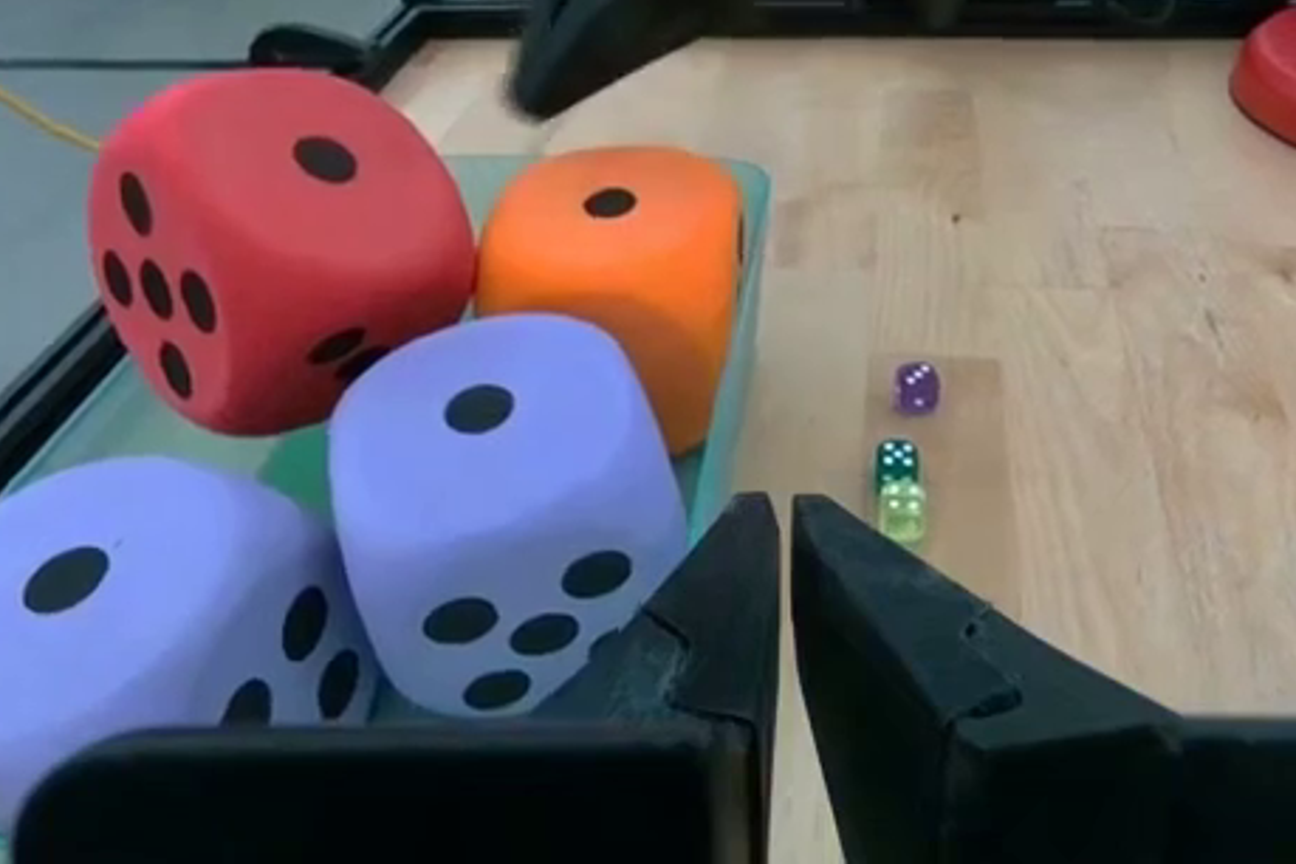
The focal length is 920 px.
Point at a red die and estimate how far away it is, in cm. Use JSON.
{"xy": [280, 244], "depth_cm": 22.7}
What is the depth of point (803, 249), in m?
0.40
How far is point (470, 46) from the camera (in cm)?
58.0
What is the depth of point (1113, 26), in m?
0.51
